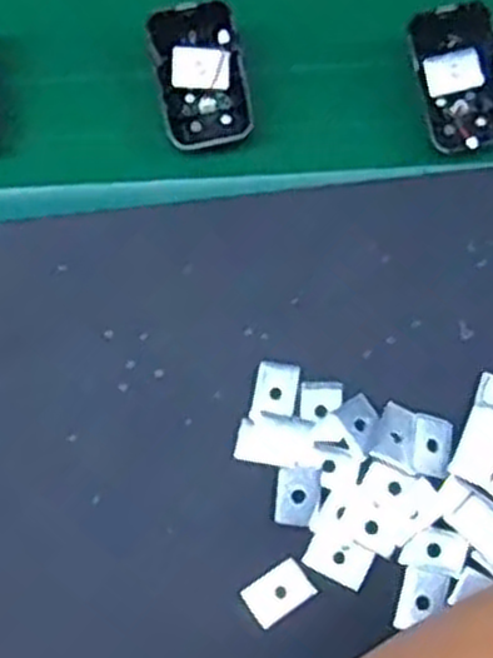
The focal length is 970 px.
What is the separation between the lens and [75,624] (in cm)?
44.0

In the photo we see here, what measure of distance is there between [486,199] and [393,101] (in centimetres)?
7.3

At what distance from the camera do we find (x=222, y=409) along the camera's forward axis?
456 mm

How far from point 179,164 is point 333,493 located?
7.12 inches

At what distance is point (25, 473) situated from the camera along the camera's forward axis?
0.458m

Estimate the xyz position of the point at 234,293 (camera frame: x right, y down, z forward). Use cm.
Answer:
(-0.6, -1.7, 46.9)

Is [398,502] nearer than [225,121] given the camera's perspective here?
Yes

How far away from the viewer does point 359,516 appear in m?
0.433

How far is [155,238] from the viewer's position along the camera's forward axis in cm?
47.8

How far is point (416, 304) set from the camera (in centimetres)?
46.1

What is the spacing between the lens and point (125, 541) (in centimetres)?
44.4

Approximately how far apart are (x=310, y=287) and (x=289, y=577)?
138 mm

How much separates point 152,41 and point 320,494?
243 mm

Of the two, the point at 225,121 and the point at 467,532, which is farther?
the point at 225,121

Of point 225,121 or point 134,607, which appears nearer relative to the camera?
point 134,607

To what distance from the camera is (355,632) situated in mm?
417

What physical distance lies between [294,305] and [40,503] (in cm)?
15.1

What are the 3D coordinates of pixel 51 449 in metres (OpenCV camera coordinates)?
(-0.091, 0.057, 0.459)

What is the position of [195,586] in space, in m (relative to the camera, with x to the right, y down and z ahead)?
(-0.023, 0.116, 0.433)

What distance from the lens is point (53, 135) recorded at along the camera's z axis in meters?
0.517
